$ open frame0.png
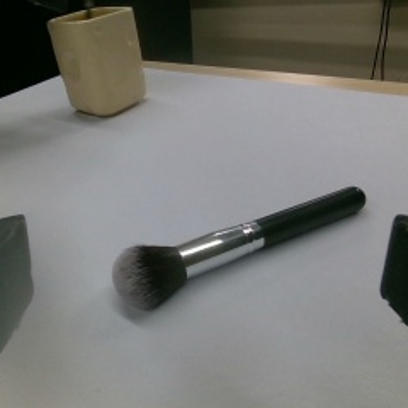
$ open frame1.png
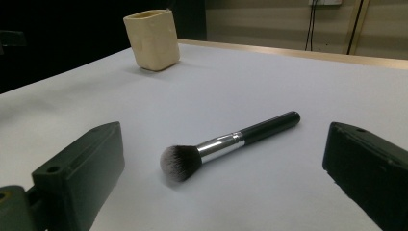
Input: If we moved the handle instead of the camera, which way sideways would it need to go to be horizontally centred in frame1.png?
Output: left
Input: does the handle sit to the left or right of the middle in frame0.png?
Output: right
